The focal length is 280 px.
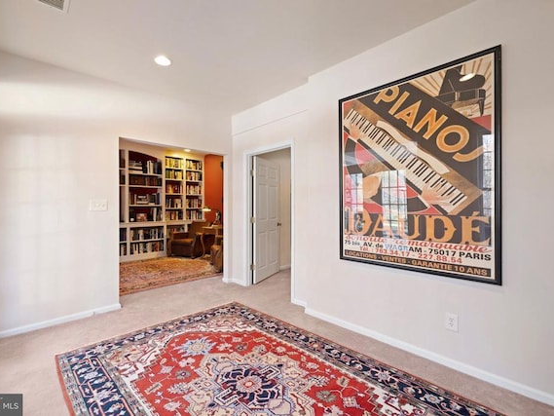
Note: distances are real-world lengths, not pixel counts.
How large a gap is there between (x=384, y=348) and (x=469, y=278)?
89cm

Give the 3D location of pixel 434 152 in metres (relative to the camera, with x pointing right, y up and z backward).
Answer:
(1.19, 0.42, -2.16)

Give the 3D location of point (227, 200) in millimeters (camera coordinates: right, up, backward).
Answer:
(-804, 124, -4413)

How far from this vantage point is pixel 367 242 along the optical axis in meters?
2.57

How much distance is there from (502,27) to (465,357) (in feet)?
7.40

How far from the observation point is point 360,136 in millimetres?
2608

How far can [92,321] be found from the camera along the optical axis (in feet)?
9.17

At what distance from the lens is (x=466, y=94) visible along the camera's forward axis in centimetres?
201

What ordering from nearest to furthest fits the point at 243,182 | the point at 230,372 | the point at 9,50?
the point at 230,372, the point at 9,50, the point at 243,182

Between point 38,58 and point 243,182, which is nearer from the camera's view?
point 38,58

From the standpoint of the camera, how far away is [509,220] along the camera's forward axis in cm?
187

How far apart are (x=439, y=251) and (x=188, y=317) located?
8.05 ft

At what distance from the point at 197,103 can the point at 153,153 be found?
9.55 feet

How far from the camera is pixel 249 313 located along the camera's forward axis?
3.06 metres

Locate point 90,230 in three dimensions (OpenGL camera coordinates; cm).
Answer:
(-207, -25, -299)

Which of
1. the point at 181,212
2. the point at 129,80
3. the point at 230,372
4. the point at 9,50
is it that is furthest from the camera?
the point at 181,212

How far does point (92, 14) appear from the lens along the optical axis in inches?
78.8

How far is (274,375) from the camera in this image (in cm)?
194

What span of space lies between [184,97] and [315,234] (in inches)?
98.2

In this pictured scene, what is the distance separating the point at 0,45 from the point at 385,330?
4.20 m

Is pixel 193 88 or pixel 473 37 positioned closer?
pixel 473 37

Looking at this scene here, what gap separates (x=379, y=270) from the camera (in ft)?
8.25

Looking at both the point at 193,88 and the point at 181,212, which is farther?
the point at 181,212
